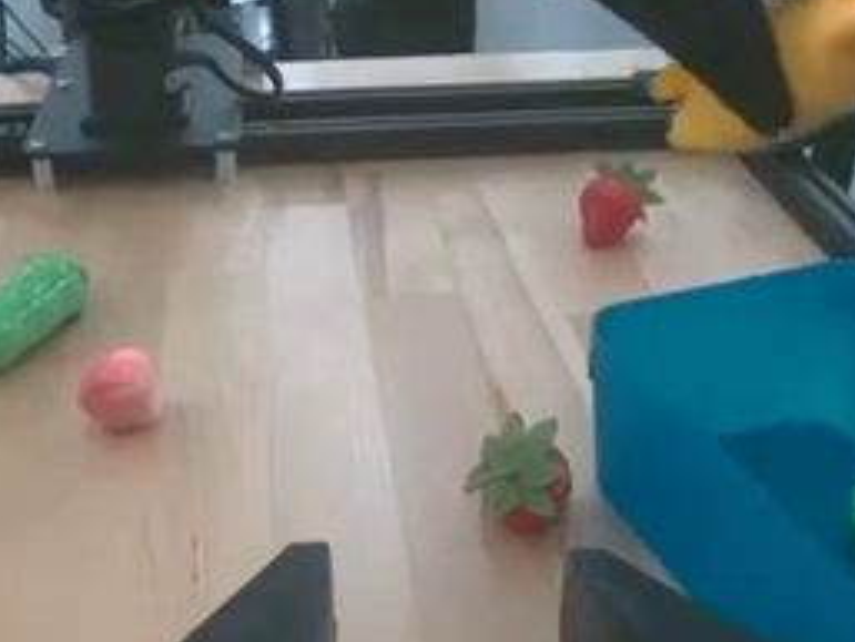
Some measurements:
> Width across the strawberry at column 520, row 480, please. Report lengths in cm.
3.3 cm
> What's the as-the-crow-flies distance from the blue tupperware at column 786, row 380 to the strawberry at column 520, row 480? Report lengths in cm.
12.8 cm
